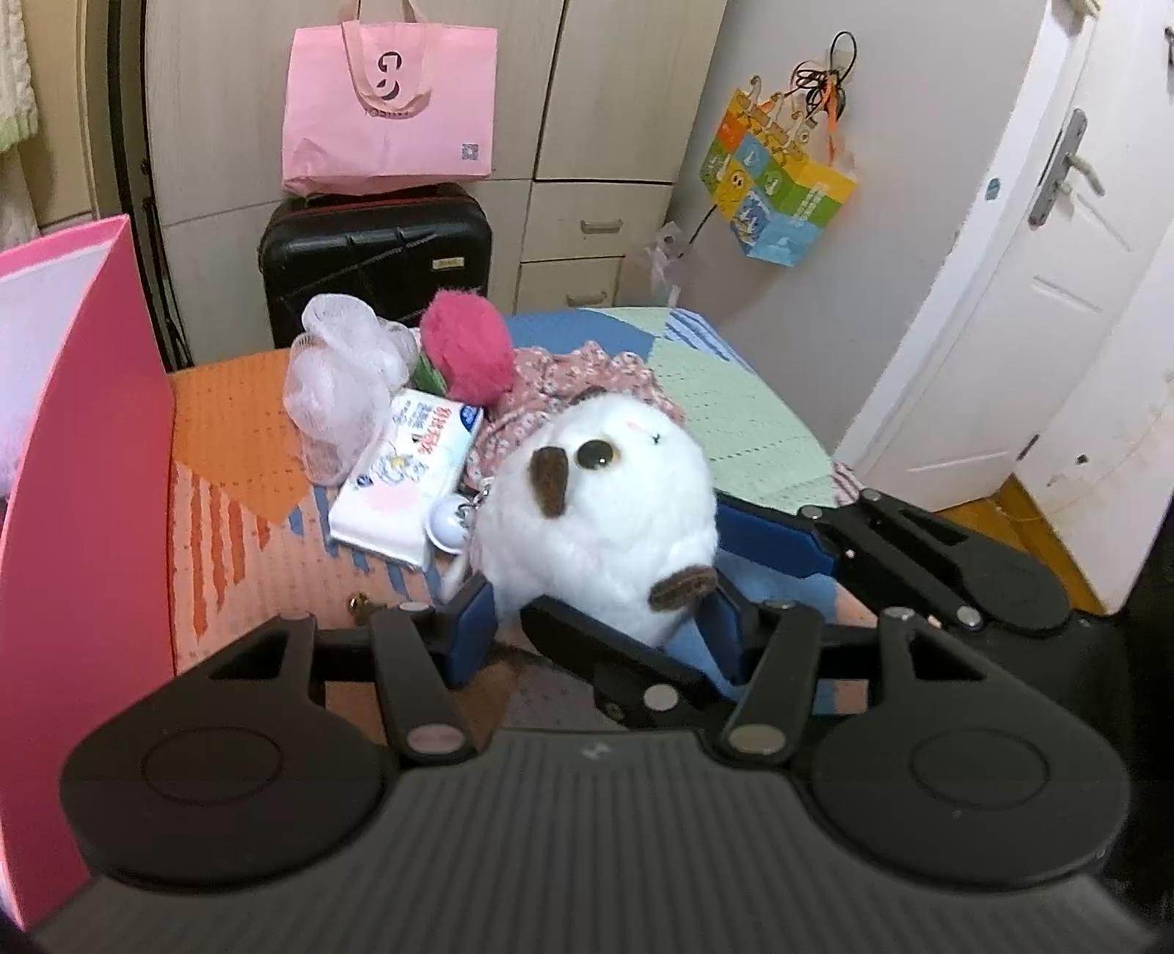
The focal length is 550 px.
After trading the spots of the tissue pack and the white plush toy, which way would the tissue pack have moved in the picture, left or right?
right
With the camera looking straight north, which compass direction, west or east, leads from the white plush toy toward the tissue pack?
west
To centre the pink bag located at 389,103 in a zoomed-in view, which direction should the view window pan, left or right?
left
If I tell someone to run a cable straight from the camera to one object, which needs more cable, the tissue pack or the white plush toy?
the tissue pack
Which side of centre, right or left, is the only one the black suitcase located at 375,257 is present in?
left
